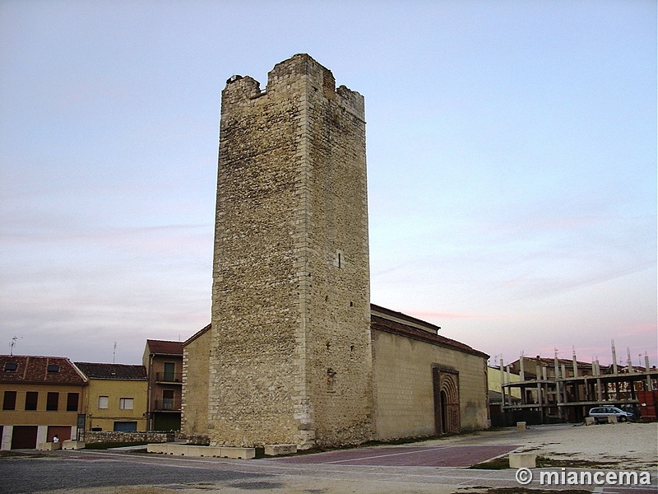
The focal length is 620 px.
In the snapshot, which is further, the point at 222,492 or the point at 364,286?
the point at 364,286

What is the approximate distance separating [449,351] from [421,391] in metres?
4.50

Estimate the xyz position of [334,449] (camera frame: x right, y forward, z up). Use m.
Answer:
(0.17, 19.97, -6.56)

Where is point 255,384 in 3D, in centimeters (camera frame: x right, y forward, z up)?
(-247, 2073, -460)

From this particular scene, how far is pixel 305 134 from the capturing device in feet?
71.5

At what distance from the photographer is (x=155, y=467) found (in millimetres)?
14266

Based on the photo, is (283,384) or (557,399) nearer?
(283,384)

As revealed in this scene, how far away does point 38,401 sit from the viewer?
3884 cm

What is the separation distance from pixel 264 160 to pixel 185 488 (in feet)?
47.4

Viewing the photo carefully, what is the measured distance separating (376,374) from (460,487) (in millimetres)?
14128

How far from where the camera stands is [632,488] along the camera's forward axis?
866 centimetres

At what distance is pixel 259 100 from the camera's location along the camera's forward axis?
2345cm

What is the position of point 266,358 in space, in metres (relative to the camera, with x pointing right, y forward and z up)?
(-2.11, 20.67, -3.73)

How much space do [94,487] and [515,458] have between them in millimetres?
7626

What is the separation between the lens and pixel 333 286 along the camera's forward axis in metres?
22.0

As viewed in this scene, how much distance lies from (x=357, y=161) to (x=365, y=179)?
30.7 inches

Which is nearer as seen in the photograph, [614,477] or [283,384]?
[614,477]

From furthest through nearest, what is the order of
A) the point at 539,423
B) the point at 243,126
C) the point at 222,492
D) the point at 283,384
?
the point at 539,423 → the point at 243,126 → the point at 283,384 → the point at 222,492

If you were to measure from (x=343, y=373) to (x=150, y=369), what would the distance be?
2479 centimetres

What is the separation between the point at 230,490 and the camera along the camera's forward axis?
9.75 meters

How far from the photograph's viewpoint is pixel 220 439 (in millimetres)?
21141

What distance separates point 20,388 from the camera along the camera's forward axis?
3853 centimetres

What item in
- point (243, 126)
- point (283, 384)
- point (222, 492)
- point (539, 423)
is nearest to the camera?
point (222, 492)
